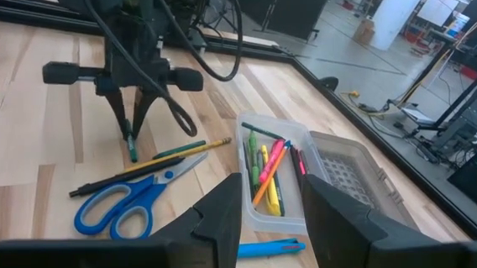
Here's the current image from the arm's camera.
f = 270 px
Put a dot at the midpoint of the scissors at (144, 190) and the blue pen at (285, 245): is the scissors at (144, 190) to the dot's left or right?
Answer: Left.
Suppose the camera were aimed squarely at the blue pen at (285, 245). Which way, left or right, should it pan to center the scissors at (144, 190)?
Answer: Left.
